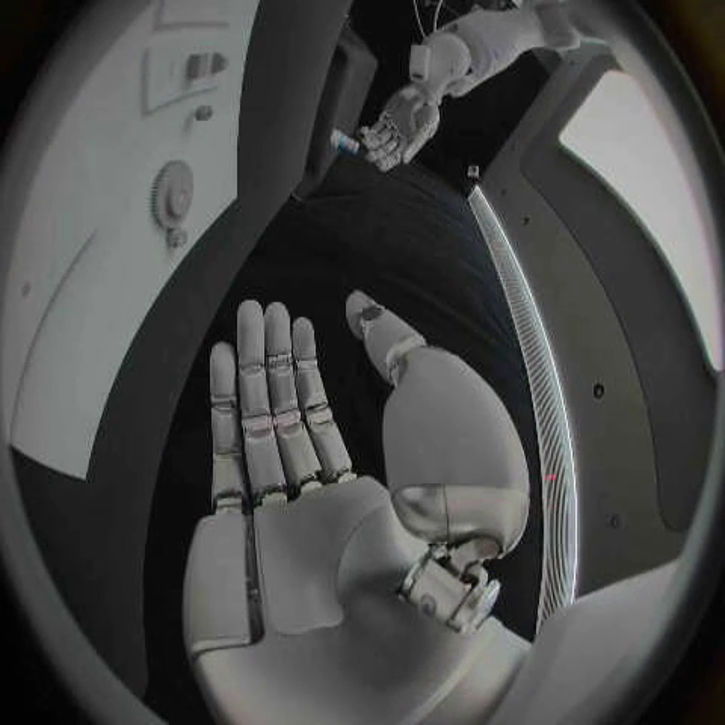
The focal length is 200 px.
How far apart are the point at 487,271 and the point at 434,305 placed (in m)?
0.959

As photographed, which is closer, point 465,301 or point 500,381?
point 500,381

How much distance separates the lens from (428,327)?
99.9 cm

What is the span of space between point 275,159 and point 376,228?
0.929m

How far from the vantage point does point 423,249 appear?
128.1cm

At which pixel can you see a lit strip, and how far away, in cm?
(521, 319), 131.5 cm

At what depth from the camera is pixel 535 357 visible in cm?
115.0

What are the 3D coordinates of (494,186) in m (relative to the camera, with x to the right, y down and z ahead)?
(1.656, -1.686, 1.757)

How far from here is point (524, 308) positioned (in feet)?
4.278

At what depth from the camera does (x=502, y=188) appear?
166.9 cm

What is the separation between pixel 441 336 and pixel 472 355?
22.1cm

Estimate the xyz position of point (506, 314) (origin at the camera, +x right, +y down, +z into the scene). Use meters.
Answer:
(1.228, -0.308, 1.380)

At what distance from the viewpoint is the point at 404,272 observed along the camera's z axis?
3.618 feet

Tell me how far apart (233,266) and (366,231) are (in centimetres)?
94.4

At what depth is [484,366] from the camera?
104.6 centimetres

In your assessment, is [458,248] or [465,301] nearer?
[465,301]

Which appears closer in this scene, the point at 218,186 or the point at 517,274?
the point at 218,186

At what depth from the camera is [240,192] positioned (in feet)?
0.982
